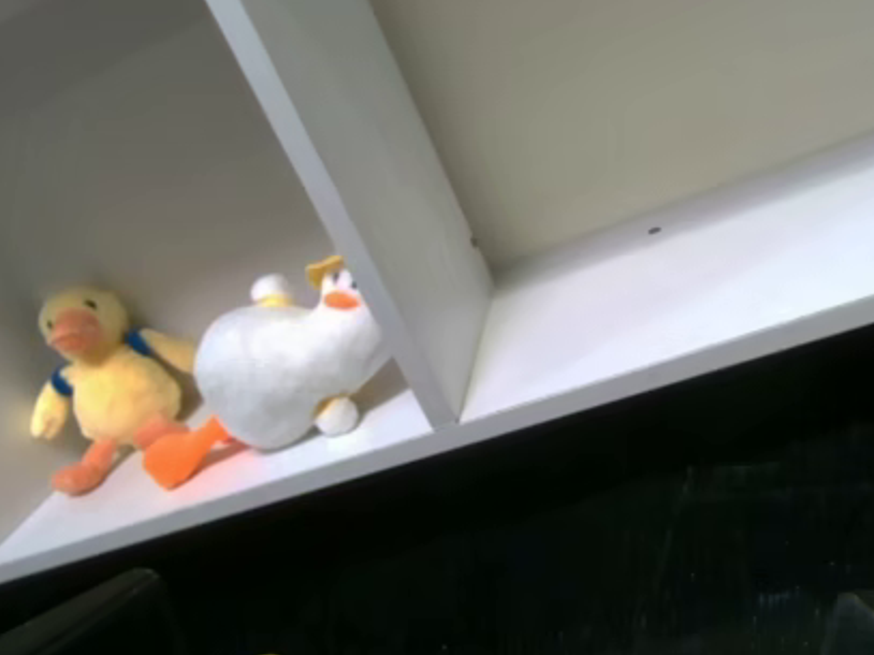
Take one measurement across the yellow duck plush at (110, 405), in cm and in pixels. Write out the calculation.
Real size ≈ 11.7 cm
Endpoints: (105, 476), (119, 300)
Size in the image = √((119 − 105)² + (476 − 300)²) = 177 px
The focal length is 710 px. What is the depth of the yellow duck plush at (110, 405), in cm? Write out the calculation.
Depth = focal length × real size ÷ size in the image = 710 × 11.7 ÷ 177 = 46.9 cm
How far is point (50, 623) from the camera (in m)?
0.08
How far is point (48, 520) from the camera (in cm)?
43.2
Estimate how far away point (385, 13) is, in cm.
42.0
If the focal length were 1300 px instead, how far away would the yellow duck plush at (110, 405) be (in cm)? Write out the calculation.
Depth = focal length × real size ÷ size in the image = 1300 × 11.7 ÷ 177 = 85.9 cm
